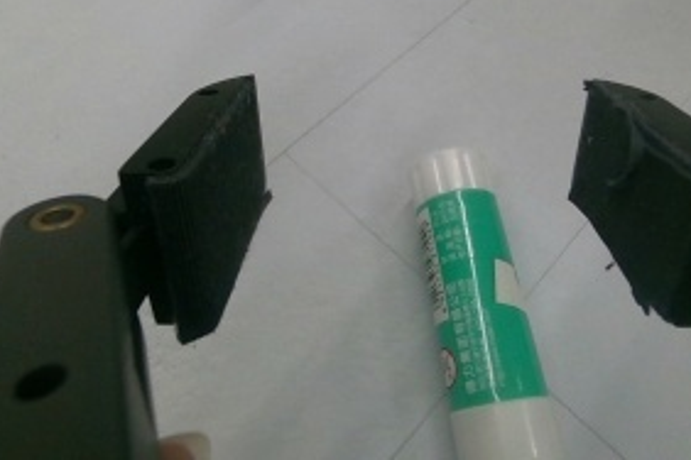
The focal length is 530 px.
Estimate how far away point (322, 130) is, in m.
0.192
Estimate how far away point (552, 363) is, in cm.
15.3
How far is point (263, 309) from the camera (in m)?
0.161
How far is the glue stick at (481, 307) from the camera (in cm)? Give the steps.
Real size ≈ 2.3 cm
Endpoints: (434, 315), (521, 301)
Apparent size = √((521 - 434)² + (315 - 301)²) = 88 px
Distance = focal length · real size / apparent size = 530 · 2.3 / 88 = 13.9 cm
